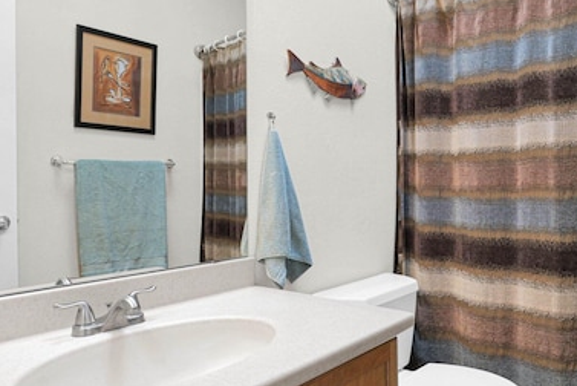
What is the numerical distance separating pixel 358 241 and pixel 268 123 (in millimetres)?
641

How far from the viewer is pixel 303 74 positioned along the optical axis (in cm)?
159

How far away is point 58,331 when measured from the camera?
108 cm

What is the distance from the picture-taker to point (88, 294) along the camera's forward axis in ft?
3.74

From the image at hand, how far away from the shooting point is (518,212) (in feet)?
5.37

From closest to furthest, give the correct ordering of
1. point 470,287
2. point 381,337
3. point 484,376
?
1. point 381,337
2. point 484,376
3. point 470,287

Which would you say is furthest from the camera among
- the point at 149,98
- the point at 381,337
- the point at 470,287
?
the point at 470,287

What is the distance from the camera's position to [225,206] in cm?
140

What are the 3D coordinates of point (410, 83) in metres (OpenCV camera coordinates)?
(0.54, -0.48, 1.97)

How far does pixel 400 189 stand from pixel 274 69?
838 mm

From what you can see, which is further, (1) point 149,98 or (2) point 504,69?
(2) point 504,69

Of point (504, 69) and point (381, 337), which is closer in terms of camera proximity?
point (381, 337)

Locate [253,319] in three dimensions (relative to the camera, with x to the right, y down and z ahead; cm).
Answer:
(-7, 29, 109)

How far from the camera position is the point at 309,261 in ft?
4.78

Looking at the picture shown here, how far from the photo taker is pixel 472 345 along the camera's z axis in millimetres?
1795

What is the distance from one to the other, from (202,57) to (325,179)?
615 mm

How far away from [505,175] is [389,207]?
52 centimetres

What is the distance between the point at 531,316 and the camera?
63.9 inches

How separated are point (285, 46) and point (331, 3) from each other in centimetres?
31

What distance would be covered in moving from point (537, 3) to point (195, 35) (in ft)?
4.01

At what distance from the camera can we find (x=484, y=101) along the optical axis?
1.73 metres

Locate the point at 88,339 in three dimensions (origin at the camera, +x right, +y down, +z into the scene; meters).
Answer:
(-0.40, 0.30, 1.02)

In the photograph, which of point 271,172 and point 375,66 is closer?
point 271,172
